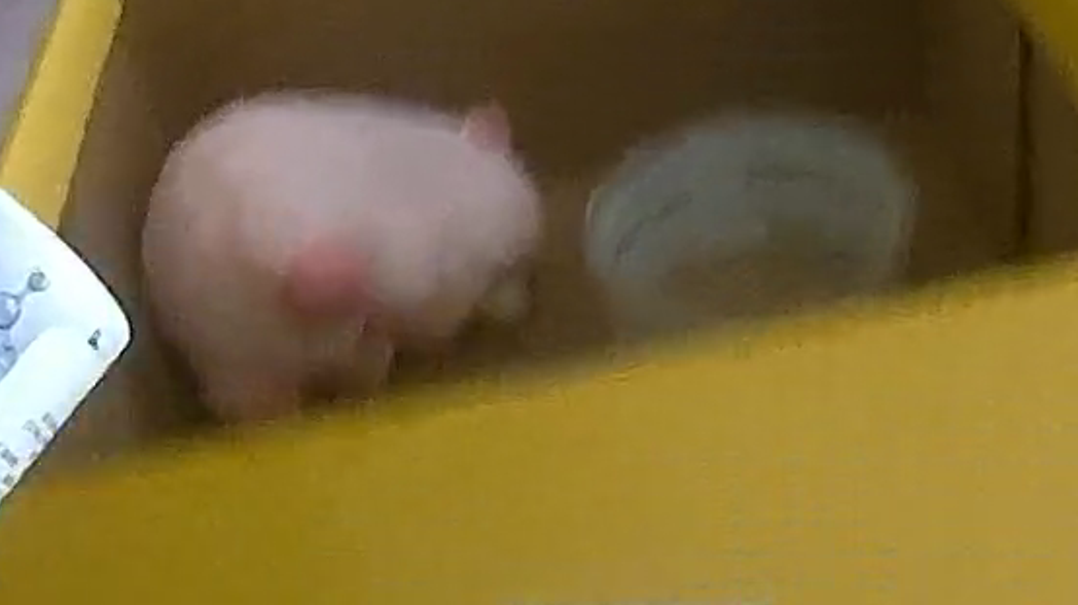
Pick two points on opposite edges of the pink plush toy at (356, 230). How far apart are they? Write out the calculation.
True span ~ 10.8 cm
Opposite edges: (145, 292), (530, 180)
Span in the image = sqrt((530 - 145)**2 + (292 - 180)**2) = 401 px
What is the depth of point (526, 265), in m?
0.398
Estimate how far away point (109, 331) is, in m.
0.162
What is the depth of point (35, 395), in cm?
15.7
